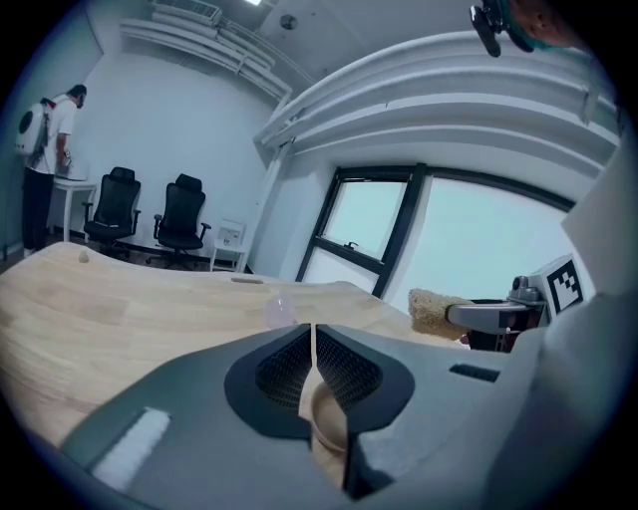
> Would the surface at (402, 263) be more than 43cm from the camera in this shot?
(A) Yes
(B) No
(A) Yes
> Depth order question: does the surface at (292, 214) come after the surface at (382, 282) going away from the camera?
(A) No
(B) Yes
(B) Yes
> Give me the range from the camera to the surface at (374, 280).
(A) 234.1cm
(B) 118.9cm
(B) 118.9cm
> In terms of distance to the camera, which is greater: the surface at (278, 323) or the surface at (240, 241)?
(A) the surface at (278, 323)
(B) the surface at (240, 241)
(B) the surface at (240, 241)
